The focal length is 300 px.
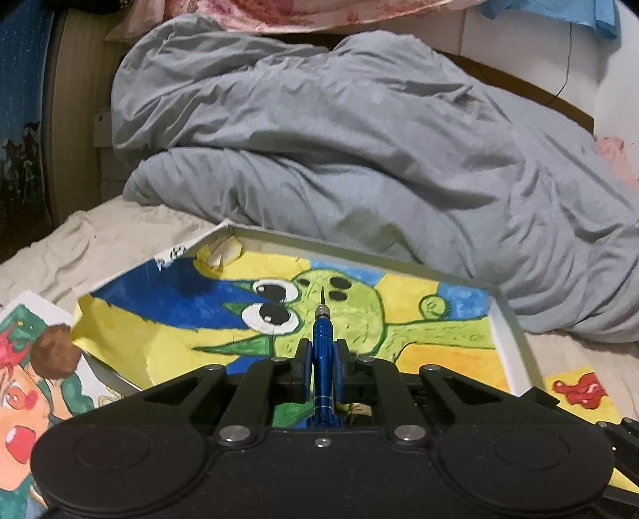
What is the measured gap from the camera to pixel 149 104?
455 mm

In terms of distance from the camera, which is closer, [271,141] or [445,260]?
[445,260]

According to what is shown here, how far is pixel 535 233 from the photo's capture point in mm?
304

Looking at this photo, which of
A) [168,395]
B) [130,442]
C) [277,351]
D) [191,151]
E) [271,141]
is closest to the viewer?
[130,442]

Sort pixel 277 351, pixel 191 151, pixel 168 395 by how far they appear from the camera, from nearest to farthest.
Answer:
pixel 168 395 < pixel 277 351 < pixel 191 151

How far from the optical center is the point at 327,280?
335 millimetres

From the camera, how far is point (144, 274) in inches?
9.01

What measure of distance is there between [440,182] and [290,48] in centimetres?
50.7

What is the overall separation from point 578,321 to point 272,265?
0.401m

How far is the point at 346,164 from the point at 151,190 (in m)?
0.351

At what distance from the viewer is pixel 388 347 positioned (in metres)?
0.257

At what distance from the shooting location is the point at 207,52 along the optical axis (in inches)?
18.77

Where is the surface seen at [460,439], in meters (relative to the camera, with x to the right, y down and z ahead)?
(0.029, 0.036, 0.053)

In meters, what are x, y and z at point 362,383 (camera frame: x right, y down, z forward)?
(0.013, 0.037, 0.098)

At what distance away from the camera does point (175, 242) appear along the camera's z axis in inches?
14.52

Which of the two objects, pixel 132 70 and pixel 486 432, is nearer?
pixel 486 432

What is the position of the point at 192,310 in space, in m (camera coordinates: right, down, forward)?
(-0.122, 0.033, 0.256)

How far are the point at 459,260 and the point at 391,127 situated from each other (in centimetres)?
19.2

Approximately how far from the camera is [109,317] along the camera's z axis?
0.584ft

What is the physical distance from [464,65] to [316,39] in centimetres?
55.0

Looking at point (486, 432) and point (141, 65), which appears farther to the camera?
point (141, 65)

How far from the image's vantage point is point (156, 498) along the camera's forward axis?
0.035 meters

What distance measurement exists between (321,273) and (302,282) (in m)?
0.028
